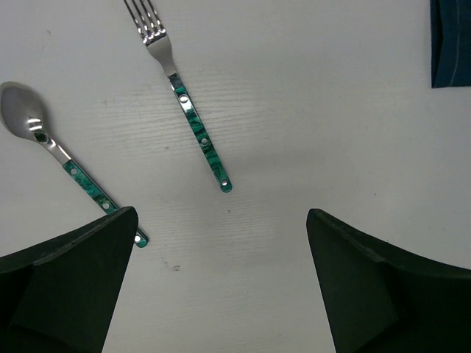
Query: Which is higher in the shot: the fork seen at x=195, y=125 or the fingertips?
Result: the fork seen at x=195, y=125
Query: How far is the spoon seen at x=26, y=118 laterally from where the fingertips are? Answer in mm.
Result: 196mm left
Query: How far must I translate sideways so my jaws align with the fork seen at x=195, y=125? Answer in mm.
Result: 32mm left
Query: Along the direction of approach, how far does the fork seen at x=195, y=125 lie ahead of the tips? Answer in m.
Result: 0.142m
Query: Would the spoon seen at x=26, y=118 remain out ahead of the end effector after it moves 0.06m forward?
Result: yes
